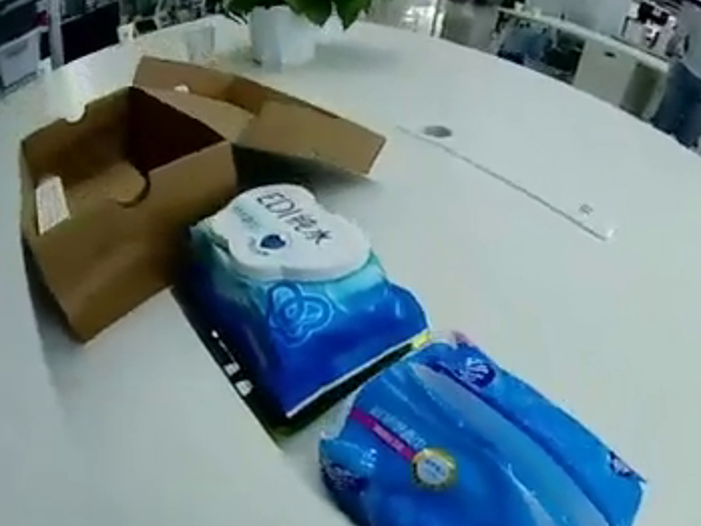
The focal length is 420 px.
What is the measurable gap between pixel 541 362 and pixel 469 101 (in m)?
0.520

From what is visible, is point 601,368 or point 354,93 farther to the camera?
point 354,93

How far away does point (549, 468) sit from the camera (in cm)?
14.0

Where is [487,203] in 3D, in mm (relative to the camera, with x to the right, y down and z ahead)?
(130, -61, 397)

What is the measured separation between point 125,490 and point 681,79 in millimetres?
2885

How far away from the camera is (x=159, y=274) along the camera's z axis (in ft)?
0.956

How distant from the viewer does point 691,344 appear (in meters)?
0.263

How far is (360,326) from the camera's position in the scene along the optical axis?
0.212m

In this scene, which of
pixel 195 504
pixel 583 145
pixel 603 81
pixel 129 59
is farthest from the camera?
pixel 603 81

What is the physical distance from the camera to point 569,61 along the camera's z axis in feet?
11.688

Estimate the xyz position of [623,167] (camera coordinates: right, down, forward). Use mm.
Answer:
(385, -159, 520)

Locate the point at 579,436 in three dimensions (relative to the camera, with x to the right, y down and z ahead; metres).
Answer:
(0.101, 0.076, 0.157)

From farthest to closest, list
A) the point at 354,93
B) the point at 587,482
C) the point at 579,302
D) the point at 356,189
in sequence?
the point at 354,93, the point at 356,189, the point at 579,302, the point at 587,482

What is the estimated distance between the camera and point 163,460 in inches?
7.93

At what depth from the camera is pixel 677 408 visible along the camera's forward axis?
217mm

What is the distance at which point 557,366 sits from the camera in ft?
0.816

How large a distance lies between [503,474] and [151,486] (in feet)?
0.594

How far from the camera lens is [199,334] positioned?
26.8cm

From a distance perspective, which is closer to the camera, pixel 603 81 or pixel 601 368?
pixel 601 368

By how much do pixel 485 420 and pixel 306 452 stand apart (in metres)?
0.100

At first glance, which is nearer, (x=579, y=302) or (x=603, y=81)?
(x=579, y=302)

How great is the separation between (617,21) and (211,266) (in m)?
5.626

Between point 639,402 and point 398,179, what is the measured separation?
0.300 meters
